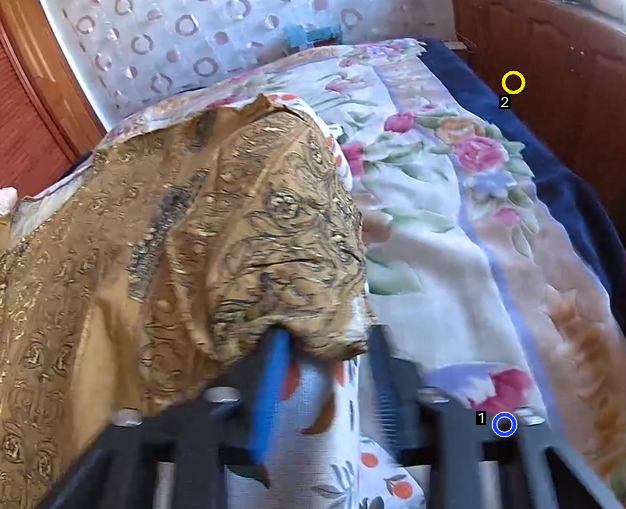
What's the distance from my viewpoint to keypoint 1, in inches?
2.3

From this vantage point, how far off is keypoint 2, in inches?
43.7

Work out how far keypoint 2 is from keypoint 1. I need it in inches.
61.7

